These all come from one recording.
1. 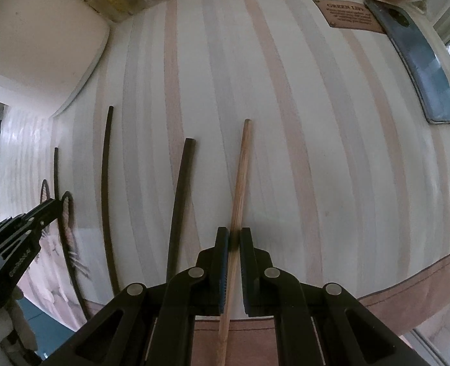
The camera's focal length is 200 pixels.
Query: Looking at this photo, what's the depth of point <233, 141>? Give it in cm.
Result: 14.3 cm
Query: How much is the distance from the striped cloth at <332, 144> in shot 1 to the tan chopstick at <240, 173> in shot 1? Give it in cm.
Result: 7.3 cm
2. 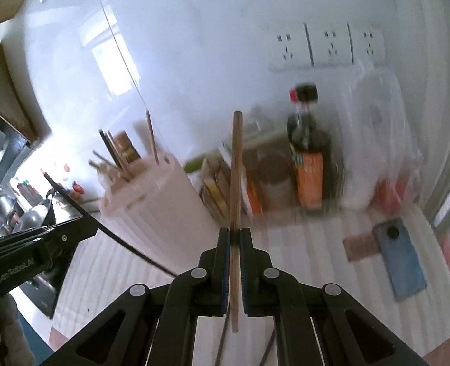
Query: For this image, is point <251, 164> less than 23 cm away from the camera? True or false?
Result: False
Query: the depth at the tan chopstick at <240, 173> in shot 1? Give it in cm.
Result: 13.6 cm
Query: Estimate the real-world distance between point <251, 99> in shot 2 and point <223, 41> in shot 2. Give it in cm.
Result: 13.1 cm
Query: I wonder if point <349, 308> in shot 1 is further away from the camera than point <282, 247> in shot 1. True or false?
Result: False
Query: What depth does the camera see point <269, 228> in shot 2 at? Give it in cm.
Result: 39.3 cm
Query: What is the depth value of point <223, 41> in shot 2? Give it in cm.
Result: 28.7 cm
